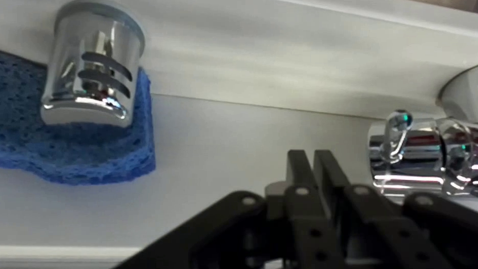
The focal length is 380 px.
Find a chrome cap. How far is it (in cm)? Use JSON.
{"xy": [94, 65], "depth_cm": 16.6}
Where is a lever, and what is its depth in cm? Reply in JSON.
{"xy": [394, 136], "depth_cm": 20.4}
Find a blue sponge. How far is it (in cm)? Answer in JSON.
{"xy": [33, 122], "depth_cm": 18.7}
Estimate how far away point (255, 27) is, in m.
0.203
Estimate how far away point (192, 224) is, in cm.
10.8
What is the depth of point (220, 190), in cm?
22.1
